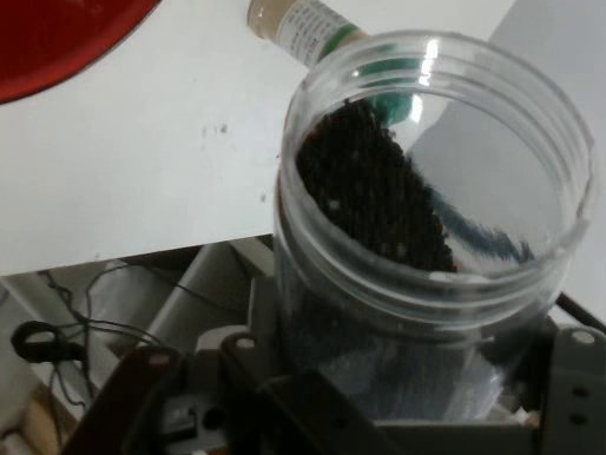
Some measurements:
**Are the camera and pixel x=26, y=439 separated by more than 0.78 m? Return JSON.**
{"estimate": true}

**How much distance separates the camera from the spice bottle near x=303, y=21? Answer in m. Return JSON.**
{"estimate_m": 0.391}

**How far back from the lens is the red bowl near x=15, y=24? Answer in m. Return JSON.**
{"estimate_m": 0.237}

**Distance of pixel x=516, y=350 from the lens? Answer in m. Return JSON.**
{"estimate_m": 0.153}

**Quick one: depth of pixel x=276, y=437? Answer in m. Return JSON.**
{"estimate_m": 0.117}

